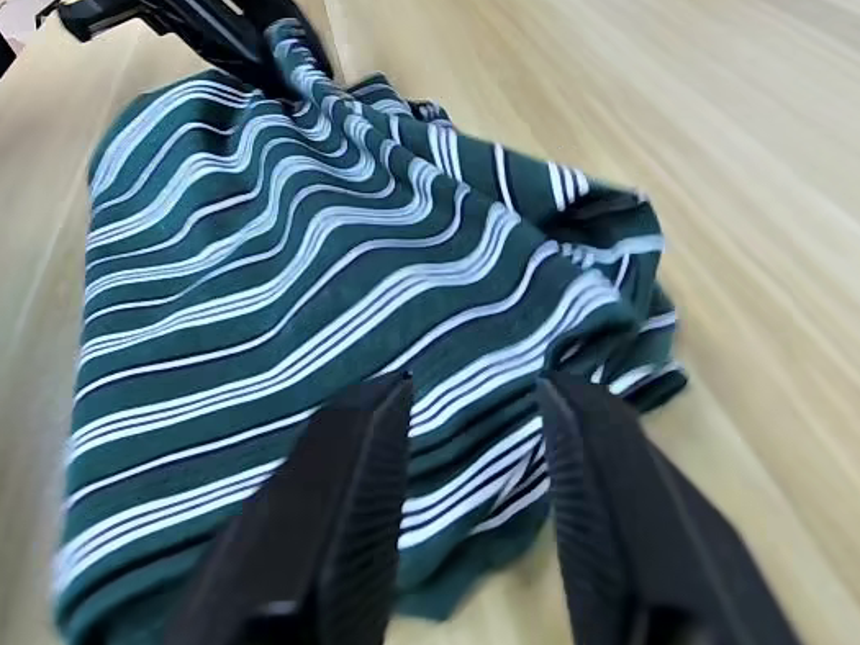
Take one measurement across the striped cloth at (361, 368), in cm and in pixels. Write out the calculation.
Physical size ≈ 19.1 cm
Opposite edges: (81, 343), (670, 396)
Size in pixels = √((670 - 81)² + (396 - 343)²) = 591 px
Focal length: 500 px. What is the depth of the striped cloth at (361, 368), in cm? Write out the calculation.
Distance from the camera = focal length · physical size / size in pixels = 500 · 19.1 / 591 = 16.2 cm
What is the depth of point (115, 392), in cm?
15.1
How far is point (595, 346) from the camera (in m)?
0.139
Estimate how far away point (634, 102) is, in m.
0.253
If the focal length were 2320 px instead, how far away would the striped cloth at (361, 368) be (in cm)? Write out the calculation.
Distance from the camera = focal length · physical size / size in pixels = 2320 · 19.1 / 591 = 75.0 cm
